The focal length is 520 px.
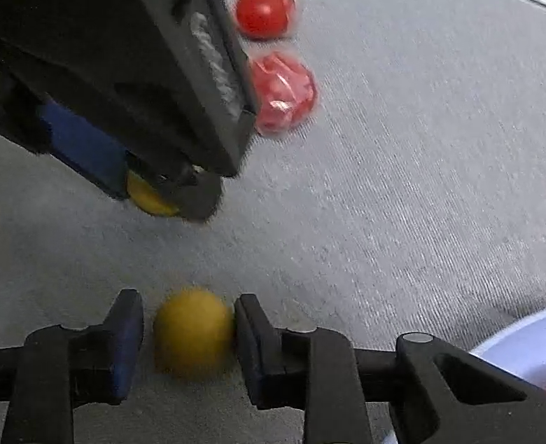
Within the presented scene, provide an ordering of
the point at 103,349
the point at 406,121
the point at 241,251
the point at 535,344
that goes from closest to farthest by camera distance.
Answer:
the point at 103,349, the point at 535,344, the point at 241,251, the point at 406,121

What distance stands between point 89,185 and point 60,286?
45mm

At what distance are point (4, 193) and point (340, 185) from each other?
13.9cm

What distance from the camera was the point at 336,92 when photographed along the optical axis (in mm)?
232

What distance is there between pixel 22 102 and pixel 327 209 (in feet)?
0.382

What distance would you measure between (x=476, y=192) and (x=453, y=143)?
0.084 ft

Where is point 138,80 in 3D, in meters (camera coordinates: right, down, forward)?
(-0.022, -0.024, 0.083)

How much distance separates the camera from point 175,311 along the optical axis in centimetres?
15.1

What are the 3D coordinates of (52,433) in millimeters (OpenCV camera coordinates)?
(-28, 29, 61)

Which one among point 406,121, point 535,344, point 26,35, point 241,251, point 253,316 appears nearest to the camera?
point 26,35

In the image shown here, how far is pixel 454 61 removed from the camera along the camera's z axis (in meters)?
0.246

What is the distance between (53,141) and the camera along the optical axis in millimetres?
154

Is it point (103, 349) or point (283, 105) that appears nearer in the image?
point (103, 349)

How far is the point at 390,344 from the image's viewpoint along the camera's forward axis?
17.2cm

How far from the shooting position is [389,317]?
17.7 cm

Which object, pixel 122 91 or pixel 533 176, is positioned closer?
pixel 122 91

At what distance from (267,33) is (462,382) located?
0.199 m

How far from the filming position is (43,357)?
82 mm

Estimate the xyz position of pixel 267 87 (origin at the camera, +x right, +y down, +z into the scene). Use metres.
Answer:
(-0.002, -0.053, 0.201)

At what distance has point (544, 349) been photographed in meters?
0.152

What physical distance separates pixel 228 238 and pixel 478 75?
0.152 meters

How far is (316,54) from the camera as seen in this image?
246mm

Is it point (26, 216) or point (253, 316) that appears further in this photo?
point (26, 216)
